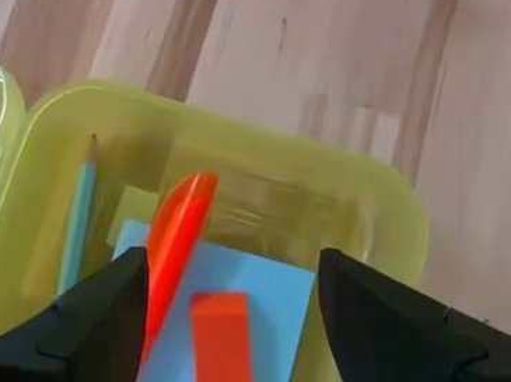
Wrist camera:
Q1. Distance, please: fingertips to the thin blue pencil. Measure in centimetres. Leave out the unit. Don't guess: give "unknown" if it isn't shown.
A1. 9.6

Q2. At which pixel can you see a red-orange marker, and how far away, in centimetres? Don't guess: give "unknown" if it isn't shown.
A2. column 175, row 239, 16.9 centimetres

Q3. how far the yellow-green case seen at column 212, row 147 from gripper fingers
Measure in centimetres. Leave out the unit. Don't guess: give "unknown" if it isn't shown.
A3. 9.3

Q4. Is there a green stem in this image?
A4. No

